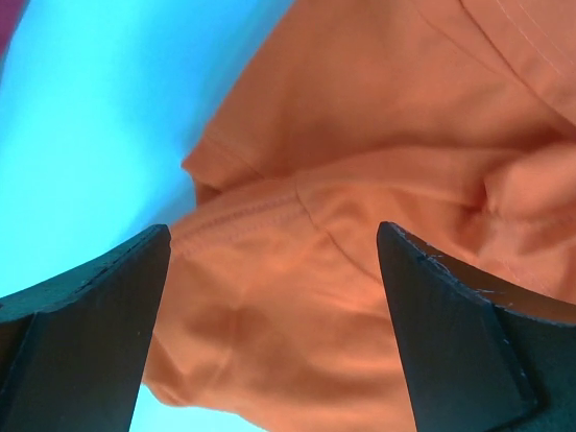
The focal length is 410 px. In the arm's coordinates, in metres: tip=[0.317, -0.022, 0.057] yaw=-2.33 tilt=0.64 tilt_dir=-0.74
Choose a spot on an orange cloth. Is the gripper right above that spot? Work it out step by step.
Orange cloth: at (425, 95)
Spot straight below the gripper: (268, 211)
Error right in the picture ~ 0.068 m
Error up in the picture ~ 0.048 m
Picture right, in the arm's axes = (cos(yaw), sin(yaw)) = (cos(-2.33), sin(-2.33)) = (-0.688, -0.725)
Picture up, in the arm's axes = (-sin(yaw), cos(yaw)) = (0.725, -0.688)
Move = error right * picture right + error up * picture up = 0.068 * (-0.688, -0.725) + 0.048 * (0.725, -0.688) = (-0.012, -0.082) m
Target = tip + move = (0.317, -0.022) + (-0.012, -0.082) = (0.305, -0.104) m
Distance to move = sqrt((-0.012)**2 + (-0.082)**2) = 0.083 m
Lined up (within 0.02 m)? 0.083 >= 0.02, so no
